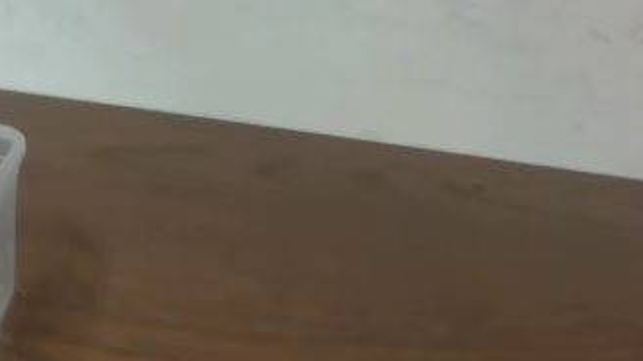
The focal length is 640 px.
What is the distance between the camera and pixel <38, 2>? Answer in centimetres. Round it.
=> 55 centimetres
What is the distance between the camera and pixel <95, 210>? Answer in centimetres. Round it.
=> 44 centimetres
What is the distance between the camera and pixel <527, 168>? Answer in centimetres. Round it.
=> 64 centimetres
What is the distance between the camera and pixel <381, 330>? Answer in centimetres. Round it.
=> 38 centimetres
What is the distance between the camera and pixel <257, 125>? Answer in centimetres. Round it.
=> 62 centimetres
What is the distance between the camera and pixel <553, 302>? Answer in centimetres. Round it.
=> 45 centimetres
